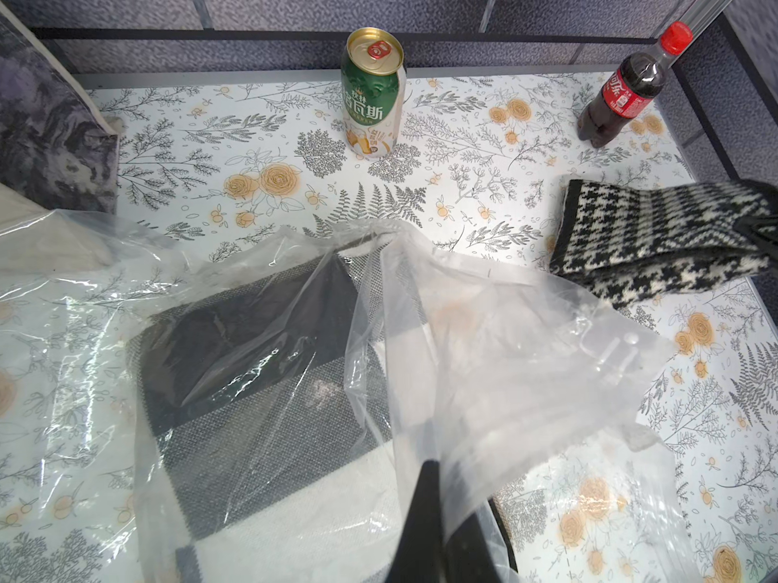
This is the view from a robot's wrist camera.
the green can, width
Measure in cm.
6.0 centimeters
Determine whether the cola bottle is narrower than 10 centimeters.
Yes
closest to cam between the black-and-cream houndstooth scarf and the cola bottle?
The black-and-cream houndstooth scarf
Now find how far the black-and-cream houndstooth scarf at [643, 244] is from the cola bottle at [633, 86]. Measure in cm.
20.9 centimeters
